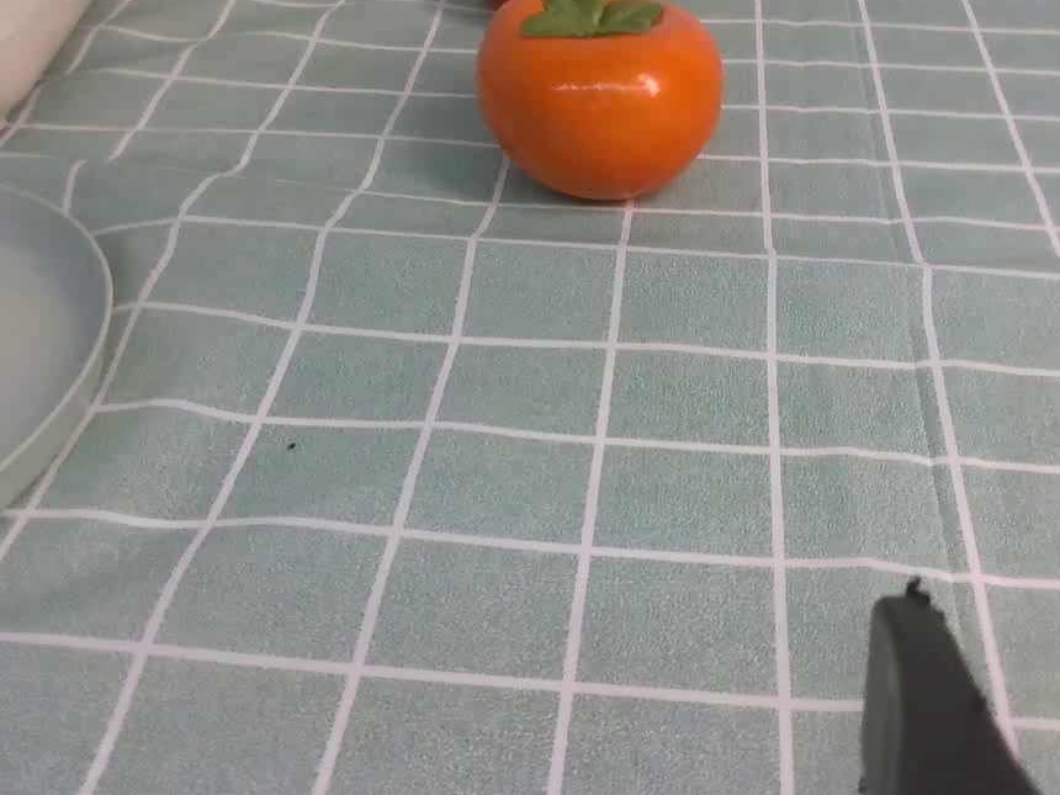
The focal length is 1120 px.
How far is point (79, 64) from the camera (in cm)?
47.4
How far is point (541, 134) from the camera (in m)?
0.369
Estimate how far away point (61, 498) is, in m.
0.292
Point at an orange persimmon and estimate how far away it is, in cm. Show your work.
Pixel: (602, 73)
Edges: (479, 51), (712, 131)
Span in the image = sqrt((712 - 479)**2 + (131 - 51)**2) = 246 px
True span ~ 8.3 cm
Depth = focal length * true span / span in the image = 1120 * 8.3 / 246 = 37.8 cm
